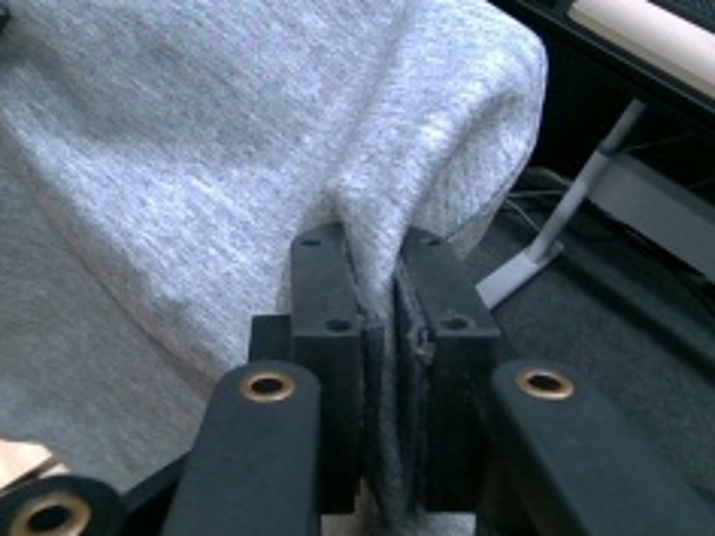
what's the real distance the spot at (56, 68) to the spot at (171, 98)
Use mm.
28mm
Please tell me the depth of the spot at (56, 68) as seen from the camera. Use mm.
150mm
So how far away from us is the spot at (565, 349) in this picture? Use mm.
1619mm
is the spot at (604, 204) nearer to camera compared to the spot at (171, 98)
no
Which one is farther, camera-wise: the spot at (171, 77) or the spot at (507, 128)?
the spot at (171, 77)
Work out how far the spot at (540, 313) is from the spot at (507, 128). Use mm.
1616mm
